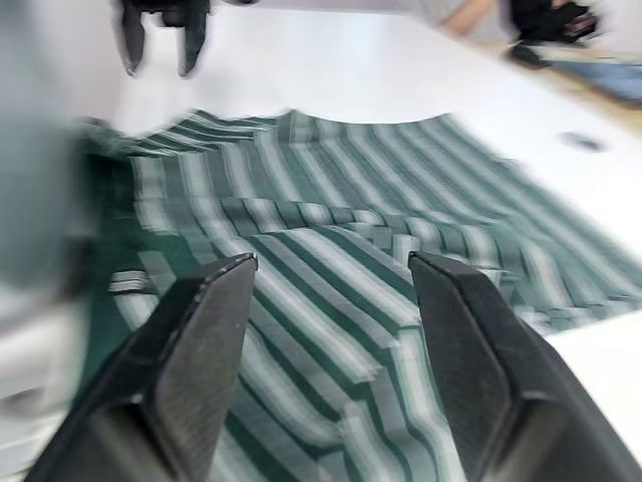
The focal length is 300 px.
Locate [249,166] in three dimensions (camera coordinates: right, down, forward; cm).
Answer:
(-7.3, -8.8, 30.1)

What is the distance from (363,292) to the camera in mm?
205

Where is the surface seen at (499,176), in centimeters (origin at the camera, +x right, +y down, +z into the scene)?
(19.6, -8.8, 34.2)

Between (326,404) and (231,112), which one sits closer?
(326,404)

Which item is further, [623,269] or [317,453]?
[623,269]

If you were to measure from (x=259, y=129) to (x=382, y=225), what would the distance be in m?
0.193

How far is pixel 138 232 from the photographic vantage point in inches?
8.79

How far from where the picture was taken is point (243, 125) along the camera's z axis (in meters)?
0.349

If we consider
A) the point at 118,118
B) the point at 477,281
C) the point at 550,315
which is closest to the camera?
the point at 477,281

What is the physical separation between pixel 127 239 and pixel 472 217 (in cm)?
28.8

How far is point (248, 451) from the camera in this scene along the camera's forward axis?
14.3cm

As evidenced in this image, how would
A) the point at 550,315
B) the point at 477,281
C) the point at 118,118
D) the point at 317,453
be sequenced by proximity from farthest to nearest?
1. the point at 118,118
2. the point at 550,315
3. the point at 317,453
4. the point at 477,281

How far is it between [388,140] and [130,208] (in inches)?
11.28

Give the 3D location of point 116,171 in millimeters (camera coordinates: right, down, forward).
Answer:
(-180, -73, 266)

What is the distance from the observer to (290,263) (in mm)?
218

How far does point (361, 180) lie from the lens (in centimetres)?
31.1

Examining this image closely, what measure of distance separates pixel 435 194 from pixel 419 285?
237mm

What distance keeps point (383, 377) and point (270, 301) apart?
83 mm

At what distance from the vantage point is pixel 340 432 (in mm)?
150

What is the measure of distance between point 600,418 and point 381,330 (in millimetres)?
138

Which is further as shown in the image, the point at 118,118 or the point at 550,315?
the point at 118,118

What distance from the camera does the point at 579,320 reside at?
219mm

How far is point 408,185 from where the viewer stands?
313mm
